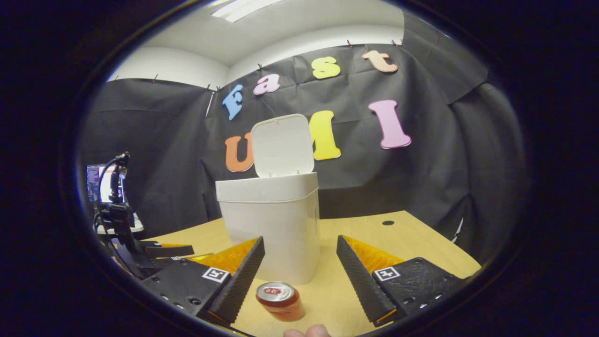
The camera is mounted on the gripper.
What's the camera's distance to the bin at (x=273, y=229)? I need it in inches. Just the number.
9.4
What's the camera's distance to the surface at (x=375, y=204)? I need it in inches. Just the number.
26.9
What's the camera's distance to the surface at (x=413, y=241)? I need it in inches. Just the number.
13.4
What's the camera's distance to the surface at (x=311, y=234)? I need it in inches. Just the number.
11.7
What's the camera's distance to the surface at (x=197, y=178)? I need it in inches. Just the number.
39.9
